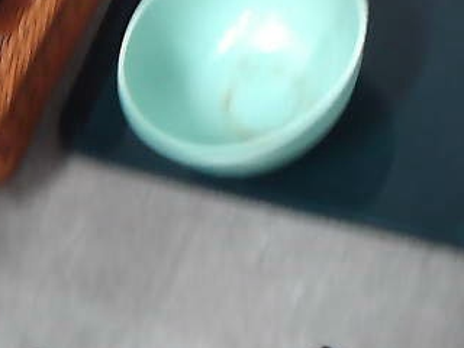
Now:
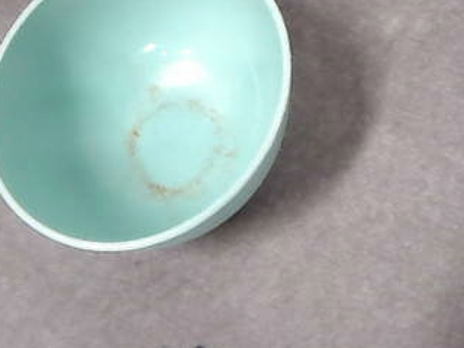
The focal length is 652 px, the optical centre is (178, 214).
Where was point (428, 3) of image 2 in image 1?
[327, 267]
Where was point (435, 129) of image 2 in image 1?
out of view
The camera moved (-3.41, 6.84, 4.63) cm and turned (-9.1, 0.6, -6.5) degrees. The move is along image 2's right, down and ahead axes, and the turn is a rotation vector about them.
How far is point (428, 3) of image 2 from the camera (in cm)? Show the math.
In image 1: (327, 267)
Lens distortion: small
Corrected for the turn = (327, 267) rotated by (9.1, -0.6, 6.5) degrees = (318, 180)
Disparity in y = 180 - 3 = 177 px
Pixels from centre = 180 - 214 = -34 px
Depth = (focal length · move down - pixels from centre · move ahead) / disparity = (652 · 6.84 - (-34) · 4.63) / 177 = (4459.68 - (-157.42)) / 177 = 4617.1 / 177 = 26.1 cm
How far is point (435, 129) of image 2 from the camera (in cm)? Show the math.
In image 1: out of view, so can't triangulate
Depth ≈ 25.1 cm
